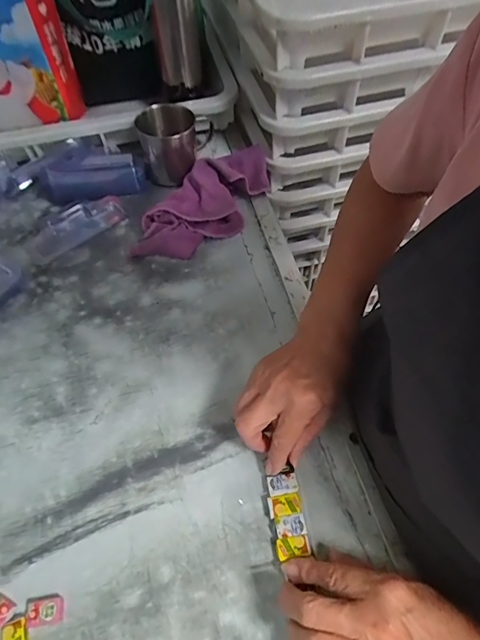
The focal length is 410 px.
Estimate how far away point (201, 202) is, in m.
0.519
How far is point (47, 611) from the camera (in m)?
0.321
